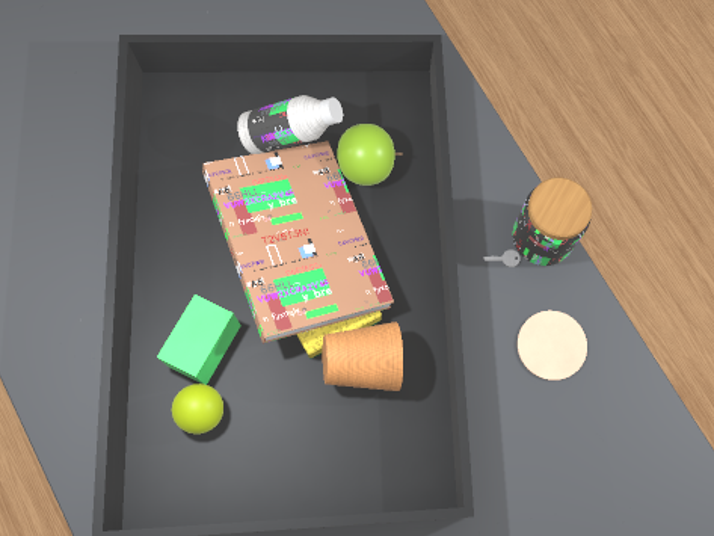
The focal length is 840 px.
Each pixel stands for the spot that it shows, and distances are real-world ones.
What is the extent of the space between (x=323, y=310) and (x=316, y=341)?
0.047 m

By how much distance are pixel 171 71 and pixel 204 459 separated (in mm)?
508

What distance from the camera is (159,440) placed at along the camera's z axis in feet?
3.287

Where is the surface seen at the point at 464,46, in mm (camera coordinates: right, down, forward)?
(285, -591, 2212)

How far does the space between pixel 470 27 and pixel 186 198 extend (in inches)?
53.83

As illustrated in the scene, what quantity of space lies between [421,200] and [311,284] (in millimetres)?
201

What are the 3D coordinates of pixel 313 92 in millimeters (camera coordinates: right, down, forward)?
(-57, -234, 1134)

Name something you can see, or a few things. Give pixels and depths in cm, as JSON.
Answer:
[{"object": "block", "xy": [200, 340], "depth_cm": 97.3}, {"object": "bottle", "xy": [287, 123], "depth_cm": 99.7}, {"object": "cup", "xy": [364, 358], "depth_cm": 94.6}, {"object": "jar", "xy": [551, 221], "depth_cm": 96.2}]

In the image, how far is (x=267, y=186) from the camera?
3.388 feet

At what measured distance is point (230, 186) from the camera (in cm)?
102.2

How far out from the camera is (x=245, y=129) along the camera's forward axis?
1028mm

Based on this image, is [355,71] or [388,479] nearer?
[388,479]

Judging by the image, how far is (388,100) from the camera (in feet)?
3.708

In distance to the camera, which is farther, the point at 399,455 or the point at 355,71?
the point at 355,71

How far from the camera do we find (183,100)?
1132mm

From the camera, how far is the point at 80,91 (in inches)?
44.89

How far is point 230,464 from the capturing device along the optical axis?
3.254 feet
